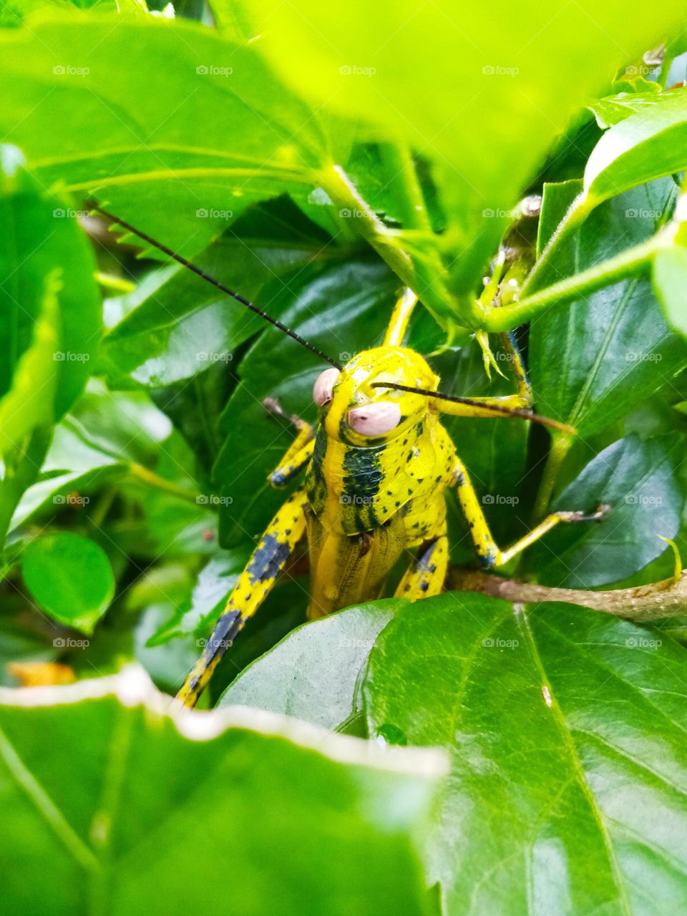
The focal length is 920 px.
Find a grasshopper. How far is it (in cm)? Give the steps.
Position in the image: (370, 481)
Endpoints: (190, 705), (502, 335)
Apparent span = √((502 − 190)² + (705 − 335)²) = 484 px
True span ≈ 5.5 cm
Depth = focal length × true span / apparent span = 920 × 5.5 / 484 = 10.5 cm
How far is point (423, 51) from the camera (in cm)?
5.7
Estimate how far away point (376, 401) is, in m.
0.092
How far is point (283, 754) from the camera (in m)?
0.052
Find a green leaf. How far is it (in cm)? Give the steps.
Position in the image: (205, 310)
Endpoints: (121, 371), (308, 221)
Apparent span = √((308 − 121)² + (371 − 221)²) = 240 px
True span ≈ 2.8 cm
Depth = focal length × true span / apparent span = 920 × 2.8 / 240 = 10.7 cm
